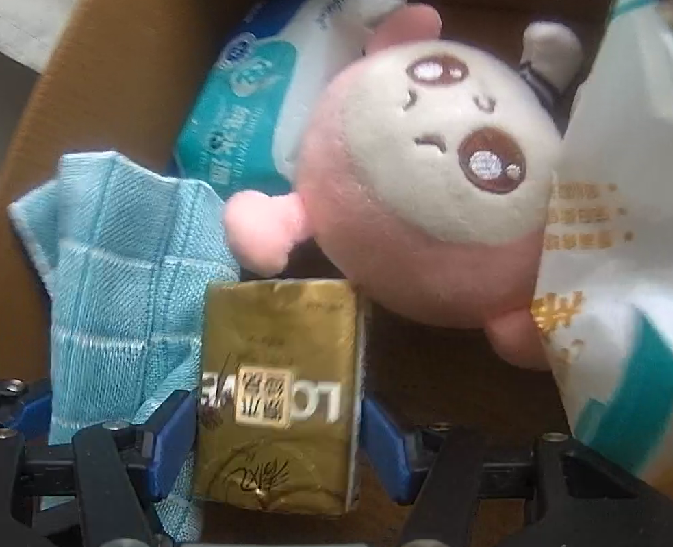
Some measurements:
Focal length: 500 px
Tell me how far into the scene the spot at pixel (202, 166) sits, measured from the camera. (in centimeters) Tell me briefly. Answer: 21.6 cm, roughly.
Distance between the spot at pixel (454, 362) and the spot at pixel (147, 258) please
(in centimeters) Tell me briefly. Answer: roughly 12.6 cm
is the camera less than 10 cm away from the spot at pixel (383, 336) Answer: nope
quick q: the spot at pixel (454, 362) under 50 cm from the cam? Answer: yep
